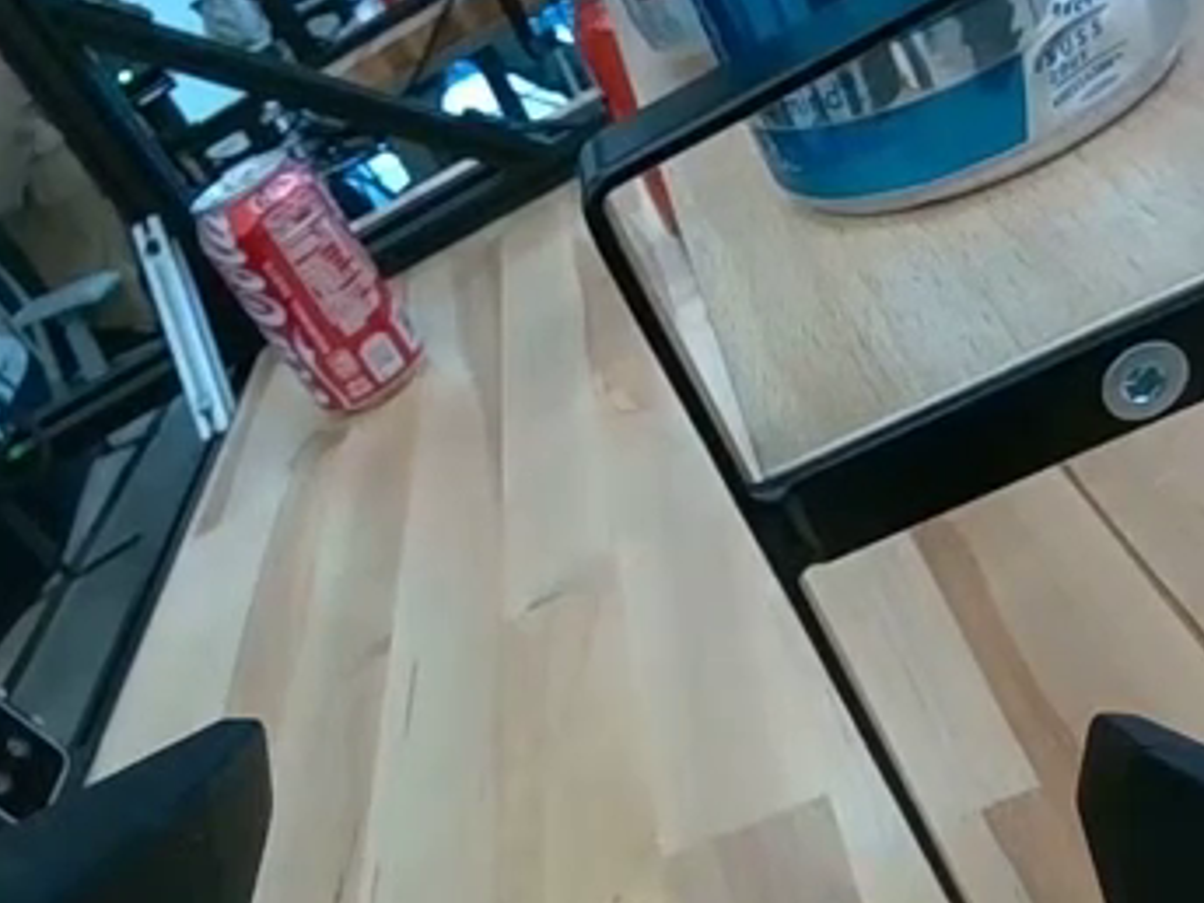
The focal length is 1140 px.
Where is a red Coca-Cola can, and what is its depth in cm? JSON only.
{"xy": [288, 253], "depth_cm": 55.8}
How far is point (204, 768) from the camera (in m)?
0.09
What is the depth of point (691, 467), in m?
0.41
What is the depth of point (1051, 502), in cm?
30.9
